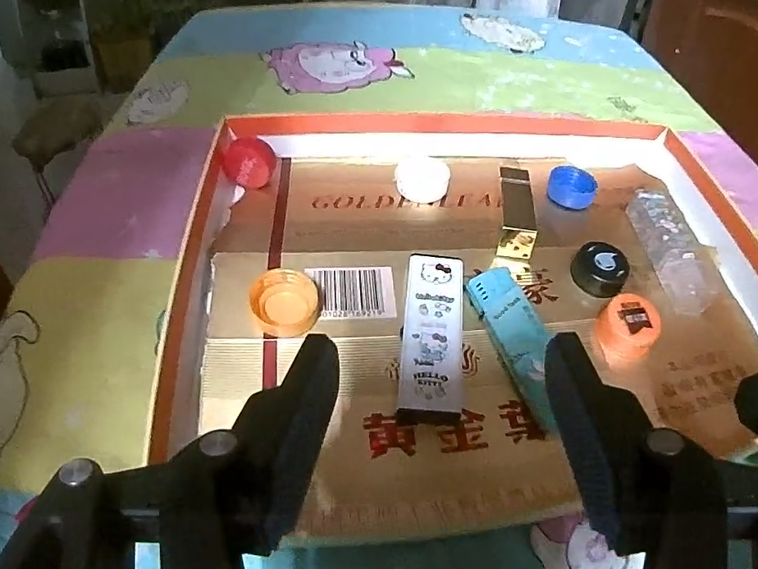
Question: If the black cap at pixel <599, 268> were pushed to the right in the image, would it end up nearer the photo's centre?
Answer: no

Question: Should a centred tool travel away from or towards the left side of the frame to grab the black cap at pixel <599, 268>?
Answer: away from

